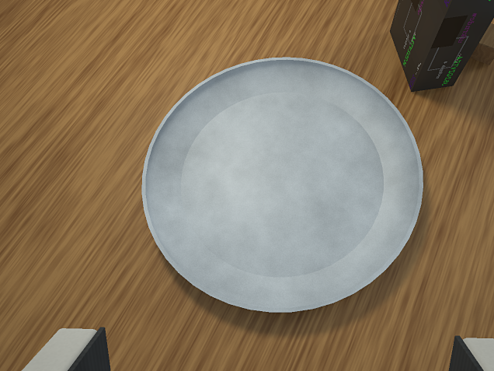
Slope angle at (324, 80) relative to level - 31°
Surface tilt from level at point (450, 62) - 90°
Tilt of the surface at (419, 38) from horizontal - 90°
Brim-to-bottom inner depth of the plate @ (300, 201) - 2.1 centimetres
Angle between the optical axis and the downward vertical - 25°
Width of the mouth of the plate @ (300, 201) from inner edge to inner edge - 26.4 centimetres
